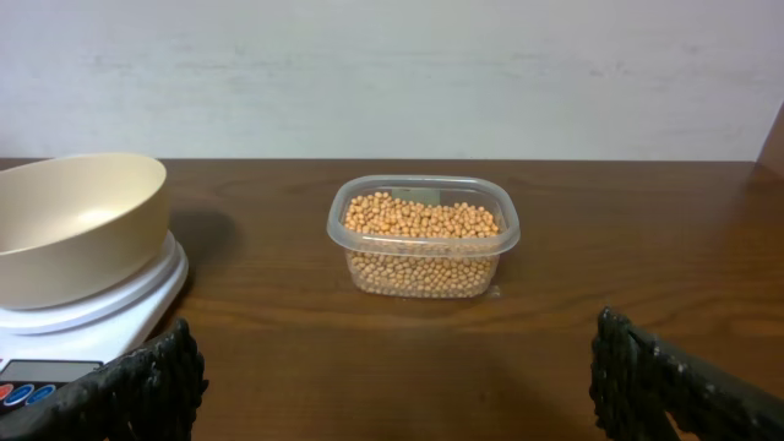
In gripper-forward terms, how far away is the scale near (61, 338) from the tips?
6.0 inches
In order to align with the scale, should the arm translate left or right?
Left
